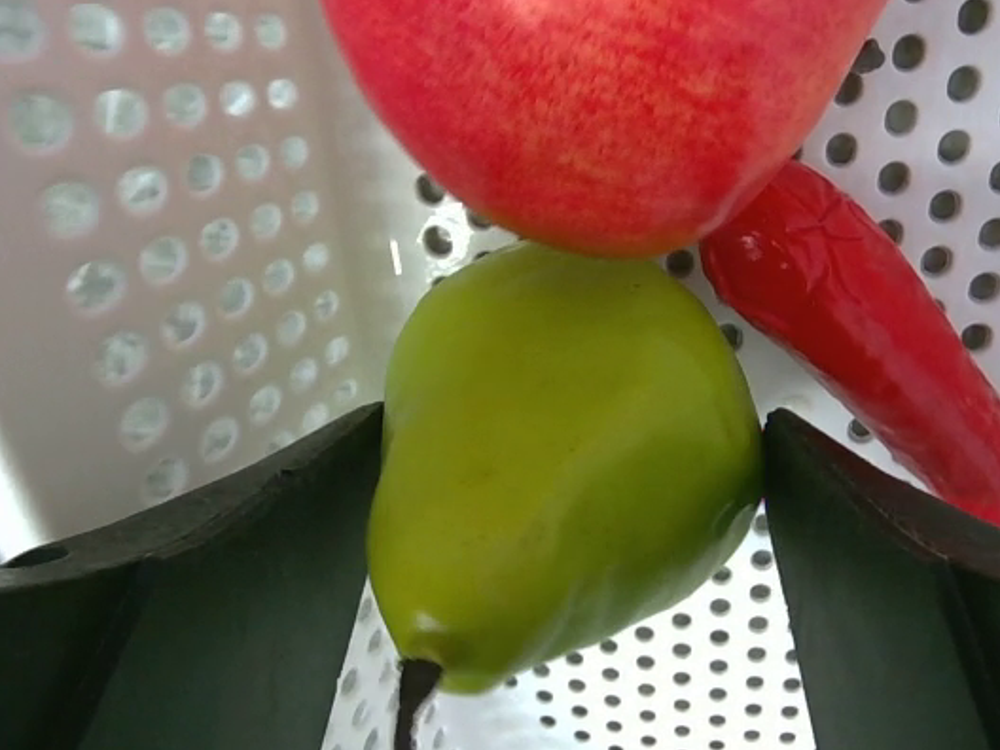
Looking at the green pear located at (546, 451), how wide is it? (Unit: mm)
66 mm
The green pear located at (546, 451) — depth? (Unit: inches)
4.1 in
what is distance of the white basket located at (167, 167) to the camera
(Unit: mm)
117 mm
